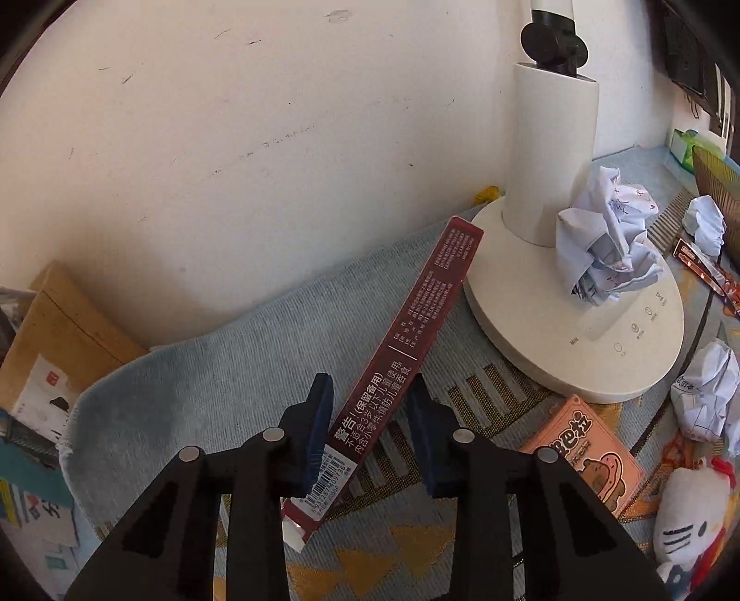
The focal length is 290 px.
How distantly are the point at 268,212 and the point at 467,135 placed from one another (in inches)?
5.44

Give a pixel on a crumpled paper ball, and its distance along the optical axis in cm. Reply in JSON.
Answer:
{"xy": [601, 245], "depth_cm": 8.4}

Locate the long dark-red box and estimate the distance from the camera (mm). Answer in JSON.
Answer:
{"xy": [407, 356], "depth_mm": 110}

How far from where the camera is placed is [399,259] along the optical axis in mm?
177

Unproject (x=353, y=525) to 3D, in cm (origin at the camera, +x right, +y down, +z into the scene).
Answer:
(-0.6, 9.2, 9.4)

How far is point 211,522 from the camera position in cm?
5.2

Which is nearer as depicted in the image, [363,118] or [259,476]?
[259,476]

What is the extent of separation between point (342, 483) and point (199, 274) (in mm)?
140

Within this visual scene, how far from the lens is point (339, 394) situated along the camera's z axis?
133mm

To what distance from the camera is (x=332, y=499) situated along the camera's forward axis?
0.090m

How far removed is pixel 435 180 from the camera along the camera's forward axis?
17.4 cm

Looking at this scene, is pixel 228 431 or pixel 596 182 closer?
pixel 596 182

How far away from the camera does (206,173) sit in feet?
0.378

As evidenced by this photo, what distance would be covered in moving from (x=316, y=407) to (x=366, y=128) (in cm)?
14.0

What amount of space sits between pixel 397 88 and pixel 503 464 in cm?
17.4

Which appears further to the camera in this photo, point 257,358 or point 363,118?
point 257,358

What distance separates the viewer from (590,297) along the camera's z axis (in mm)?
101

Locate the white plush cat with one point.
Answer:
[685,523]

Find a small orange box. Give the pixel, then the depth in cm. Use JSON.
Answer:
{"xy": [588, 453], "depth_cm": 7.2}

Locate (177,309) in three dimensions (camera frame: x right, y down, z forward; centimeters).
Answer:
(-12.6, 0.0, 15.9)

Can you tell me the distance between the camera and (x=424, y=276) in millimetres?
125
